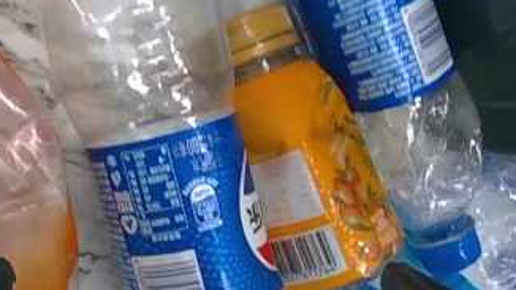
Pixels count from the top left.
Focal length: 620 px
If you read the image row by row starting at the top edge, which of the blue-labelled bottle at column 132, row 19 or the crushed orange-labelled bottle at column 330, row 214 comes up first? the blue-labelled bottle
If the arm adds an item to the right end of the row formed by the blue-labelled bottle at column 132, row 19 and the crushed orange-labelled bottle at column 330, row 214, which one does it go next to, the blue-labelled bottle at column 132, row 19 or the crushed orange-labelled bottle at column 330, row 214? the crushed orange-labelled bottle
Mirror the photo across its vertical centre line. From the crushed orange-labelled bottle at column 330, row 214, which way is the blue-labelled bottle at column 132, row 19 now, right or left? right
